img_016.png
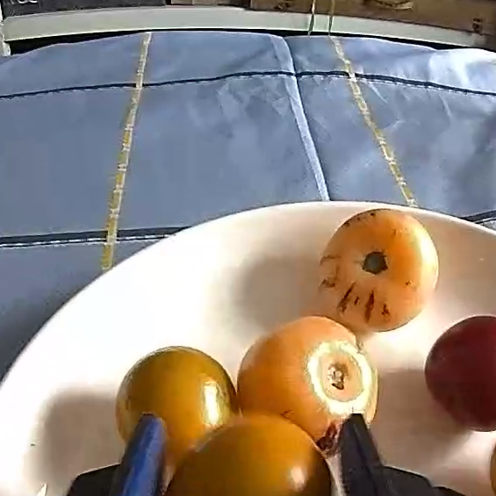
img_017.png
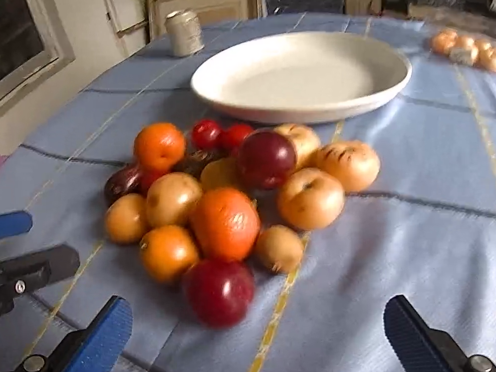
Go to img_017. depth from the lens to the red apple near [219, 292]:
15cm
